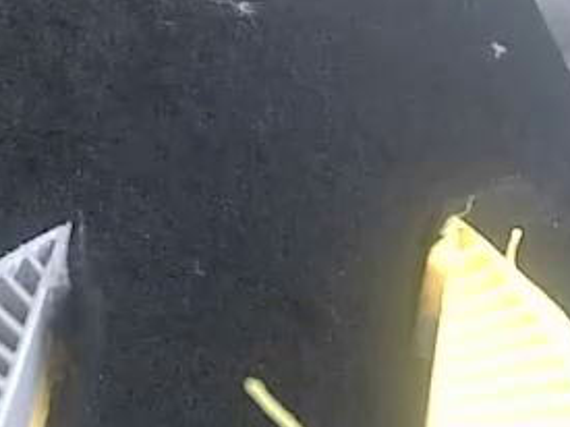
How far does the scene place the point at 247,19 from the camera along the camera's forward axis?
26.4 cm

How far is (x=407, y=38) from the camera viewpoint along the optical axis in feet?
1.097

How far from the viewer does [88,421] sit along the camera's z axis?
192 millimetres

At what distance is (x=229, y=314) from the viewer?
0.757ft

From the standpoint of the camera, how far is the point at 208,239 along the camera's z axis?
0.230m

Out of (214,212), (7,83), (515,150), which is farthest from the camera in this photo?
(515,150)

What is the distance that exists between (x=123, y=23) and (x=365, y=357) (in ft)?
0.378

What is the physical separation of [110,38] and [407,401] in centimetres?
13.6

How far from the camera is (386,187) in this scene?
0.299 meters

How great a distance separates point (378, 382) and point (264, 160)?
7.1 centimetres

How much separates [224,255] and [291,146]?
0.047 meters

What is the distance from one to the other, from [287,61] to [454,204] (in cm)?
9.0

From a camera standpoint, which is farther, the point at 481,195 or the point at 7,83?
the point at 481,195

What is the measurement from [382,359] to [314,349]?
0.031 m

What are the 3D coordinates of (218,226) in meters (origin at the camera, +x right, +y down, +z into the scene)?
(-0.016, 0.003, 0.234)

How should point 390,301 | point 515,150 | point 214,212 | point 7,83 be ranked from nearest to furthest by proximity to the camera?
point 7,83
point 214,212
point 390,301
point 515,150

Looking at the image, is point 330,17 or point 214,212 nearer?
point 214,212

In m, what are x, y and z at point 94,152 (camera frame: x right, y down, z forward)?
(-0.043, -0.013, 0.207)

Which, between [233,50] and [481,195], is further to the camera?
[481,195]

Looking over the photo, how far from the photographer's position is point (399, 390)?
0.915 feet

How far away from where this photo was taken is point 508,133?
376 millimetres

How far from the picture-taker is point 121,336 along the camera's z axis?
0.664 ft

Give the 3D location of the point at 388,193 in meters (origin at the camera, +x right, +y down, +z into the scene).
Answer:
(0.032, -0.006, 0.299)
